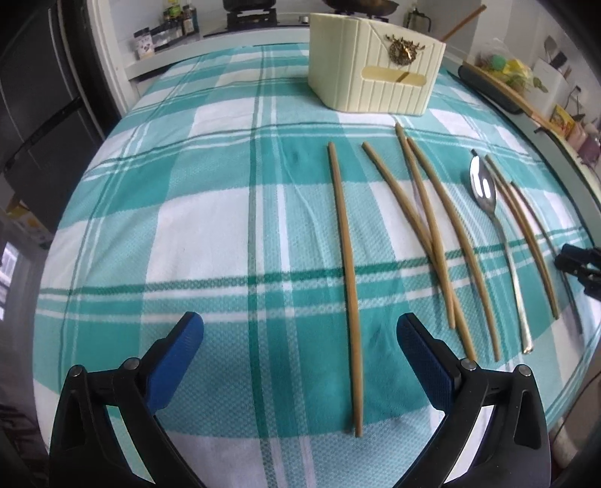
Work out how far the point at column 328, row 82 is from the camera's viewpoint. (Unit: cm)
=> about 22.3 cm
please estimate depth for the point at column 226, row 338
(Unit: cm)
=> about 12.0 cm
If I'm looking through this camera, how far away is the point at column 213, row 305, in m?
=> about 0.130 m
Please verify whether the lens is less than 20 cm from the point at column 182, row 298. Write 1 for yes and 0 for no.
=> 1
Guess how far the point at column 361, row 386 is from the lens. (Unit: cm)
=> about 10.7 cm
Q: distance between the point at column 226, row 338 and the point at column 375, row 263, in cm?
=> about 10.2 cm
